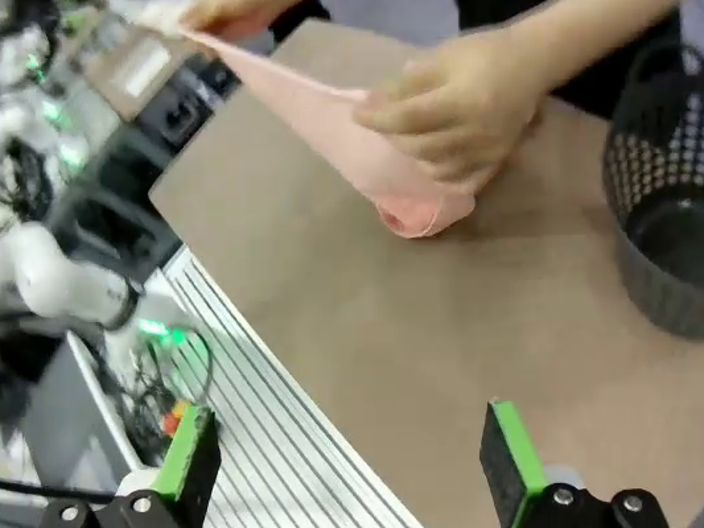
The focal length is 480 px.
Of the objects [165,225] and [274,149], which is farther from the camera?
[165,225]

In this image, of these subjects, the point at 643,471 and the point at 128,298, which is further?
the point at 128,298

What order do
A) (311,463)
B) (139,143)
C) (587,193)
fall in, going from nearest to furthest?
1. (587,193)
2. (311,463)
3. (139,143)

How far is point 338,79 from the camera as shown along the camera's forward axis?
0.94 meters

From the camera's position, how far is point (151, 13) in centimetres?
213.2

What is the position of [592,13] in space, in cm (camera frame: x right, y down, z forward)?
(19.7, -20.6, 31.9)

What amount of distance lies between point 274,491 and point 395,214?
52.5 cm

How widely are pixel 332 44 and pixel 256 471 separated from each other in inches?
35.79

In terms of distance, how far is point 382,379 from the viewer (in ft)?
2.07

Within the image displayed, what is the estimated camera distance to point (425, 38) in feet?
7.20

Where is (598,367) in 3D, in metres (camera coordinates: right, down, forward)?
(0.297, 0.120, 0.511)

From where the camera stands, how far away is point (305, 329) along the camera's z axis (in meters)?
0.72

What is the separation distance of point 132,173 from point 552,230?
6.665 feet

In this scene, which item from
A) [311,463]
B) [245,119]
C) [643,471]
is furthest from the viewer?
[245,119]

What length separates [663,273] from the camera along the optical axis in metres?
0.35

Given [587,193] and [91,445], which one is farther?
[91,445]

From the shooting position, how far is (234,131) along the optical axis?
1027mm

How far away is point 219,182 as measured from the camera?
3.171 feet

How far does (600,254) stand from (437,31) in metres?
1.99

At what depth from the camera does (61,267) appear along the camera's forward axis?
0.76 meters

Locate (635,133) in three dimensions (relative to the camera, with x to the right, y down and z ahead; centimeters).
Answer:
(30.3, -14.2, 43.6)

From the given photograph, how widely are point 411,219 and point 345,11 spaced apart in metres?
2.42

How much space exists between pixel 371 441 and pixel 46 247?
684mm
